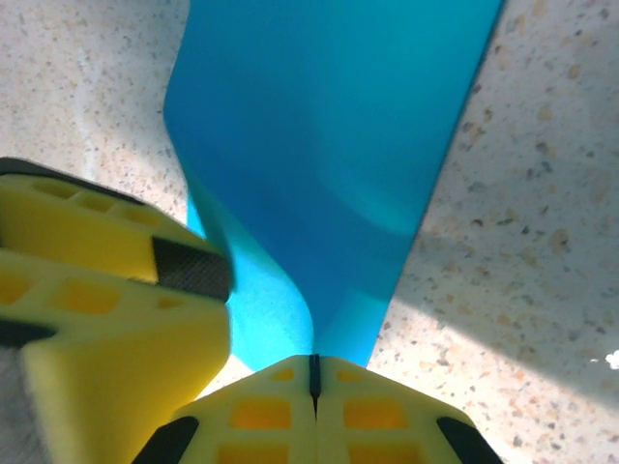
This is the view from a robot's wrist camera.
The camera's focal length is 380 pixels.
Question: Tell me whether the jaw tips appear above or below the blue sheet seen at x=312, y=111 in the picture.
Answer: In the picture, the jaw tips are below the blue sheet seen at x=312, y=111.

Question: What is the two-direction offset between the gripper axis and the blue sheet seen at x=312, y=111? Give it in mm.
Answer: The gripper should go 1 mm left and 57 mm up.

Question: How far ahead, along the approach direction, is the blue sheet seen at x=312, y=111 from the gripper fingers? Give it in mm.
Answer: 41 mm along the approach axis.

